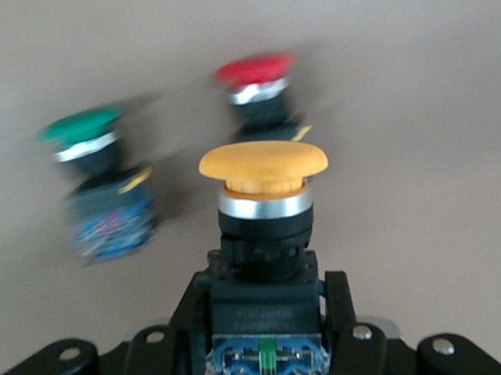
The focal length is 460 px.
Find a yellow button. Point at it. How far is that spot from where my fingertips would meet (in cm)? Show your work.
Where the fingertips would meet: pixel (269, 294), depth ~ 16.4 cm
Yellow button: pixel (253, 167), depth ~ 13.9 cm
Forward = object depth - fingertip depth = 13.9 - 16.4 = -2.5 cm
Right of the fingertips ~ -0.3 cm
Down from the fingertips ~ -4.8 cm
Straight-line distance = sqrt(forward**2 + right**2 + down**2) = sqrt((-2.5)**2 + (-0.3)**2 + (-4.8)**2) = 5.4 cm
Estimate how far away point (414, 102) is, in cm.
27.1
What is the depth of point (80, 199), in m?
0.248
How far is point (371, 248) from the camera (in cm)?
29.1
